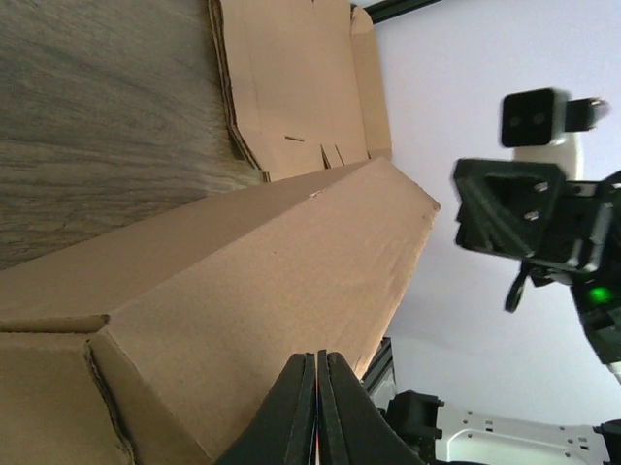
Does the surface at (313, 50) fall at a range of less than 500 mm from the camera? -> No.
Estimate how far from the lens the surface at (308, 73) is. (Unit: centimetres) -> About 62.3 cm.
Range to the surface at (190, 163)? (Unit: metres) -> About 0.368 m.
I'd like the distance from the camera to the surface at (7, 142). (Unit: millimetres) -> About 229 mm.
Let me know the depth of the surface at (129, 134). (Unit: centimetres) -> About 30.8 cm.
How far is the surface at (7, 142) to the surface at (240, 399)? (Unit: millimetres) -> About 239 mm.
